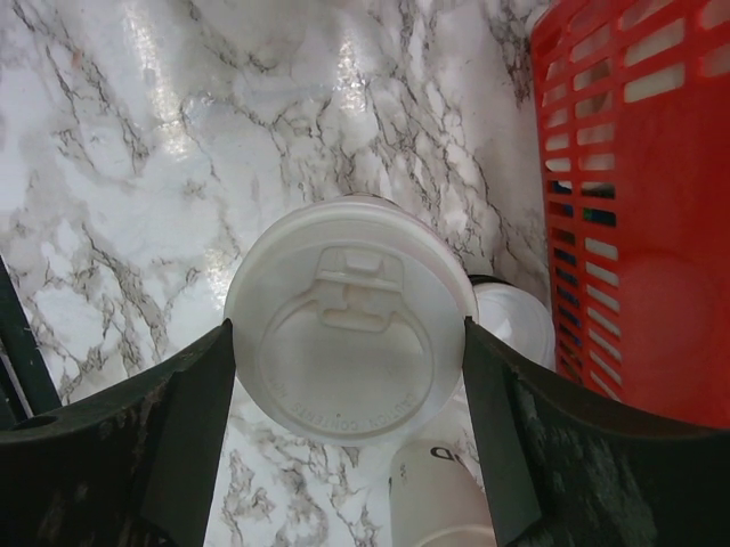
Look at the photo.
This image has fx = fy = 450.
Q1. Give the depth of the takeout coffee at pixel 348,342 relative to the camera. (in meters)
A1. approx. 0.144 meters

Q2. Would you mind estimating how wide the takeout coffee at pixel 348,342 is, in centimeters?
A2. approx. 8.0 centimeters

